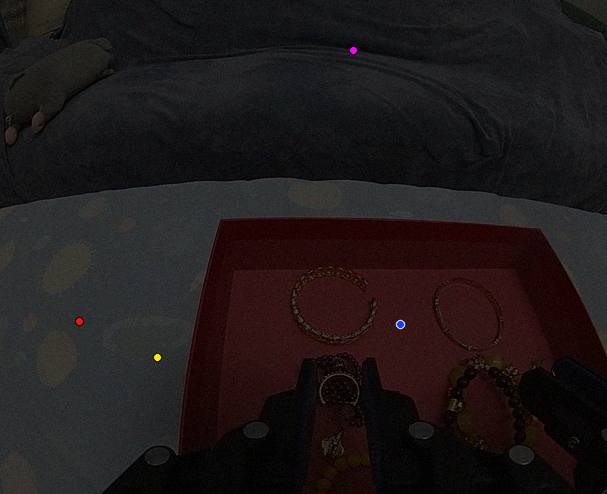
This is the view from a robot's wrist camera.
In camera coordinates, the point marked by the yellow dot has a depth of 8 inches.
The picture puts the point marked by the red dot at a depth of 8 inches.
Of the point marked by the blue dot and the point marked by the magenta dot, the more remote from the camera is the point marked by the magenta dot.
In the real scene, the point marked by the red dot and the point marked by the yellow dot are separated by 3 inches, point to point.
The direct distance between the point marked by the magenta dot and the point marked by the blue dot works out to 37 inches.
